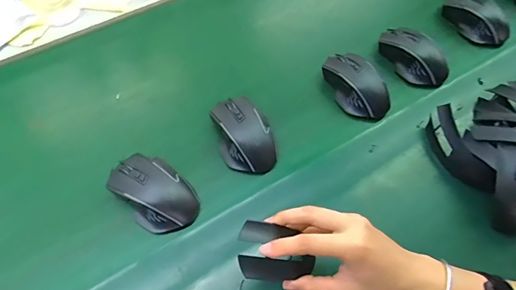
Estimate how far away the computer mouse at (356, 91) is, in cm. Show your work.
Edges: (340, 54), (374, 120)
True size ≈ 10.9 cm
Size in pixels = √((374 − 340)² + (120 − 54)²) = 74 px
Focal length ≈ 390 px
Depth = focal length × true size ÷ size in pixels = 390 × 10.9 ÷ 74 = 57.4 cm
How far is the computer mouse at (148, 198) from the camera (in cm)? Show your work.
Edges: (121, 160), (187, 226)
True size ≈ 11.4 cm
Size in pixels = √((187 − 121)² + (226 − 160)²) = 93 px
Depth = focal length × true size ÷ size in pixels = 390 × 11.4 ÷ 93 = 47.8 cm
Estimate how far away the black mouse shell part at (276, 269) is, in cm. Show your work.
Edges: (239, 267), (314, 267)
True size ≈ 6.8 cm
Size in pixels = 314 − 239 = 75 px
Depth = focal length × true size ÷ size in pixels = 390 × 6.8 ÷ 75 = 35.4 cm
